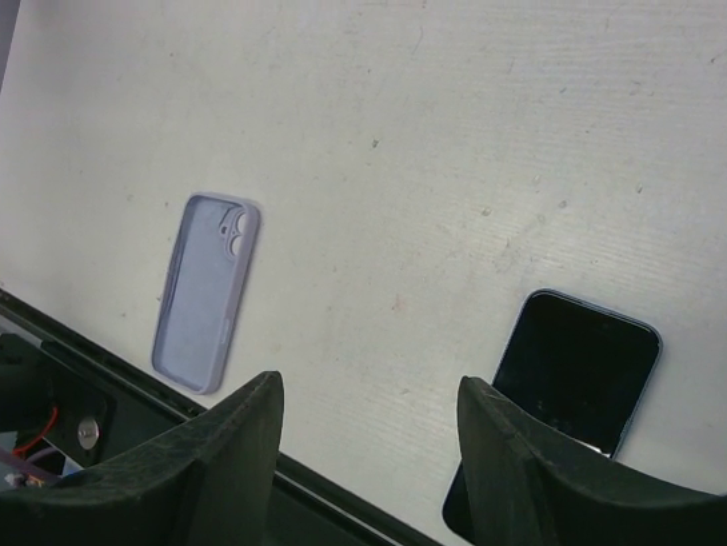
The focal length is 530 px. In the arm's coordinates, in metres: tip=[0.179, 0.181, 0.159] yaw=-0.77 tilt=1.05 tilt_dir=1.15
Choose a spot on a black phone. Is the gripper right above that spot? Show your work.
Black phone: at (576, 366)
Going straight down, the gripper lands at: (517, 375)
Gap right in the picture ~ 0.030 m
Gap up in the picture ~ 0.006 m
Picture right, in the arm's axes = (cos(yaw), sin(yaw)) = (cos(-0.77), sin(-0.77)) = (0.718, -0.696)
Picture up, in the arm's axes = (-sin(yaw), cos(yaw)) = (0.696, 0.718)
Move = gap right * picture right + gap up * picture up = 0.030 * (0.718, -0.696) + 0.006 * (0.696, 0.718) = (0.026, -0.017) m
New position = tip + move = (0.179, 0.181) + (0.026, -0.017) = (0.205, 0.164) m
Length of the move = sqrt(0.026**2 + (-0.017)**2) = 0.031 m
Lined up (within 0.02 m)? 0.031 >= 0.02, so no
